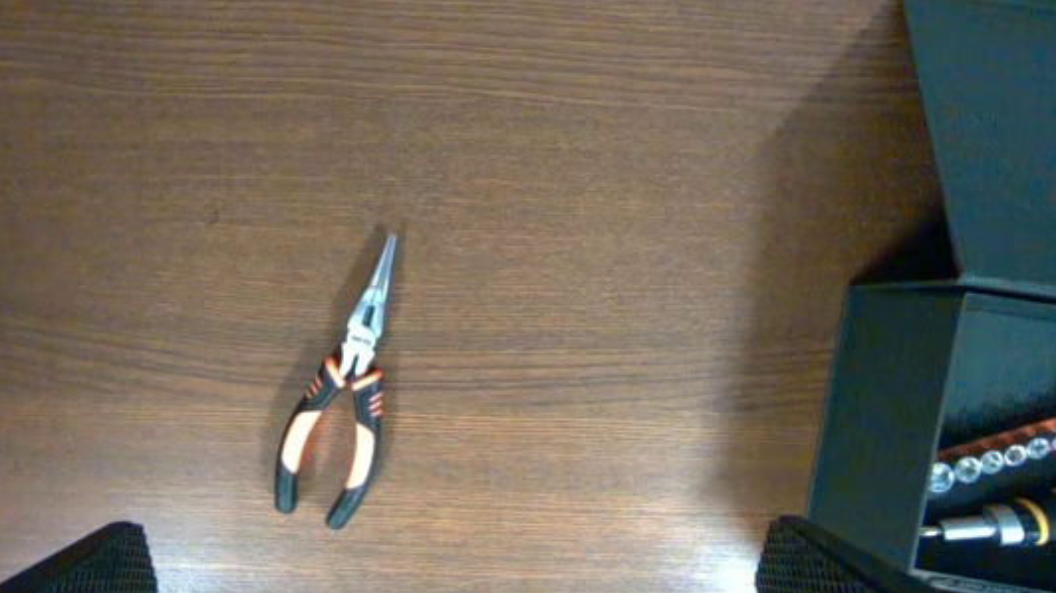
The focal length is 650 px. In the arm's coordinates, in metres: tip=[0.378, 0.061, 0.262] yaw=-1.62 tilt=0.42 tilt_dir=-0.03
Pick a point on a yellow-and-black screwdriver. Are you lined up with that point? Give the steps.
Yellow-and-black screwdriver: pixel (1025, 522)
Going straight down, the gripper lands at: (461, 368)
Offset right in the picture ≈ 0.307 m
Offset up in the picture ≈ -0.080 m
Picture right, in the arm's axes = (cos(yaw), sin(yaw)) = (cos(-1.62), sin(-1.62)) = (-0.049, -0.999)
Picture up, in the arm's axes = (-sin(yaw), cos(yaw)) = (0.999, -0.049)
Move = offset right * picture right + offset up * picture up = 0.307 * (-0.049, -0.999) + (-0.080) * (0.999, -0.049) = (-0.095, -0.303) m
New position = tip + move = (0.378, 0.061) + (-0.095, -0.303) = (0.283, -0.242) m
Distance to move = sqrt((-0.095)^2 + (-0.303)^2) = 0.318 m
Lined up (within 0.02 m)? 0.318 >= 0.02, so no
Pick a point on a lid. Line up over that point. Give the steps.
Lid: pixel (999, 18)
Going straight down, the gripper lands at: (461, 368)
Offset right in the picture ≈ 0.293 m
Offset up in the picture ≈ 0.196 m
Picture right, in the arm's axes = (cos(yaw), sin(yaw)) = (cos(-1.62), sin(-1.62)) = (-0.049, -0.999)
Picture up, in the arm's axes = (-sin(yaw), cos(yaw)) = (0.999, -0.049)
Move = offset right * picture right + offset up * picture up = 0.293 * (-0.049, -0.999) + 0.196 * (0.999, -0.049) = (0.181, -0.302) m
New position = tip + move = (0.378, 0.061) + (0.181, -0.302) = (0.559, -0.241) m
Distance to move = sqrt(0.181^2 + (-0.302)^2) = 0.352 m
Lined up to begin with (within 0.02 m)? 0.352 >= 0.02, so no
